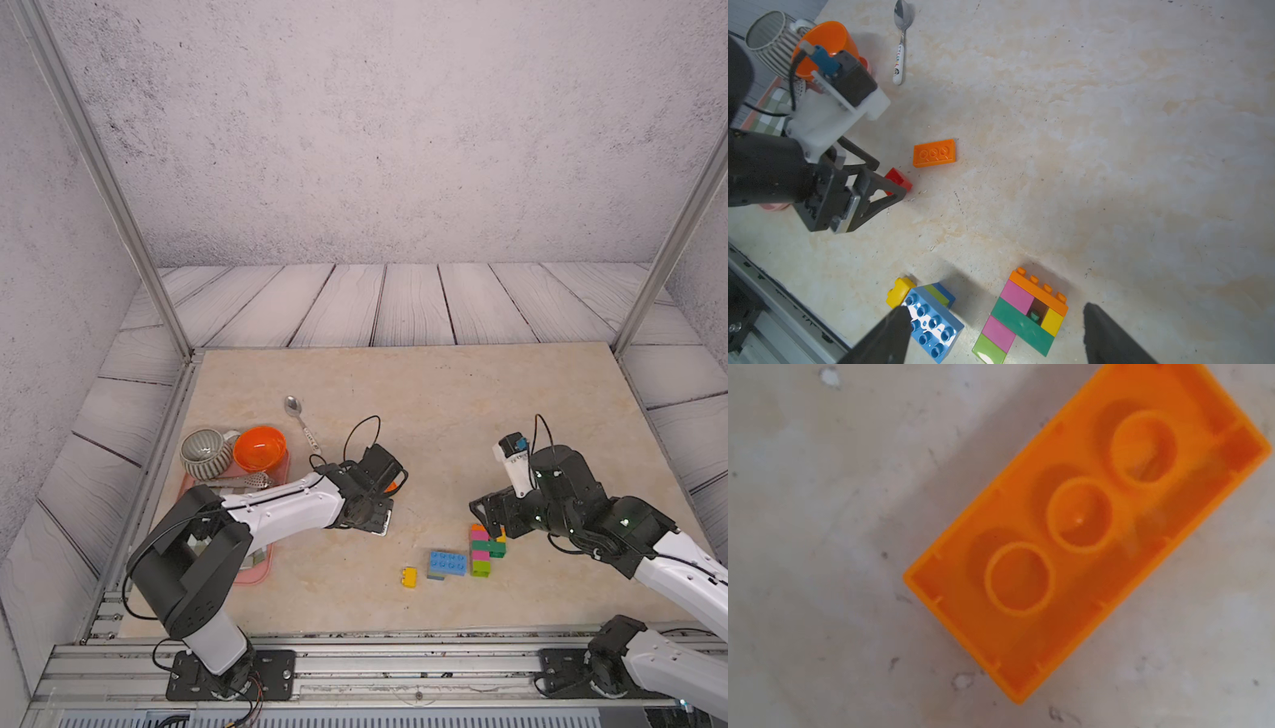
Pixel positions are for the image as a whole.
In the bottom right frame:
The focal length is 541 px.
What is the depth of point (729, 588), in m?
0.11
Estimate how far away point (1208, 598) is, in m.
0.11
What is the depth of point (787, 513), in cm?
10.9
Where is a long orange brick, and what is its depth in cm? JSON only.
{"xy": [1086, 506], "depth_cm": 9.8}
